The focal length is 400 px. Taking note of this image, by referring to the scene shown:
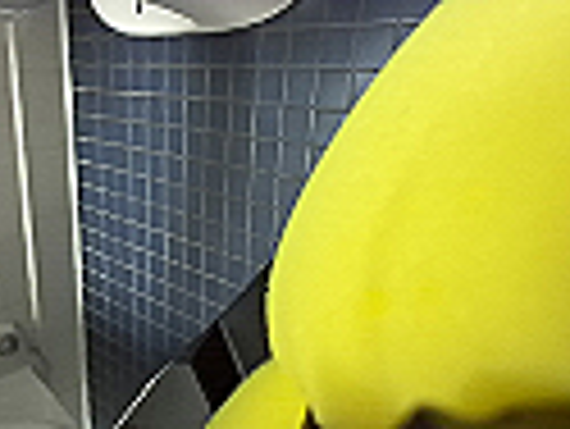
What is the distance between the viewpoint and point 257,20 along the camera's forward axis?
579 mm

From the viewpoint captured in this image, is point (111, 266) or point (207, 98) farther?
point (111, 266)

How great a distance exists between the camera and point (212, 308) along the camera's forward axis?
0.753 metres

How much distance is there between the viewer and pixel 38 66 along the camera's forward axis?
864mm

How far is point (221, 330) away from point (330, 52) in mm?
380

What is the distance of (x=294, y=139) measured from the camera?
58.9 cm

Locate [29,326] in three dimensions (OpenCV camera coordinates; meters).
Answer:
(-0.603, 0.265, 0.957)

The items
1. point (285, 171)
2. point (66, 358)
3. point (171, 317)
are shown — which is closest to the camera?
point (285, 171)

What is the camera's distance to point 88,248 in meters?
0.976

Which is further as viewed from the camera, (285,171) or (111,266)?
(111,266)

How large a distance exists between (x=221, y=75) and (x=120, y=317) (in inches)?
24.25

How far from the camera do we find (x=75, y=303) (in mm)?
1026

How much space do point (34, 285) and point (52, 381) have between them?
27.1 centimetres

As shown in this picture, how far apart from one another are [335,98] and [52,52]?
690mm

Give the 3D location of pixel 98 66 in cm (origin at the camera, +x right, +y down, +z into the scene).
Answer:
(-38.6, -30.7, 83.8)

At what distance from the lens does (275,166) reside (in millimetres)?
616

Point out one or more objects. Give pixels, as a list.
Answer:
- sponge (499, 216)

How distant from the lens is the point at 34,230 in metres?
0.924
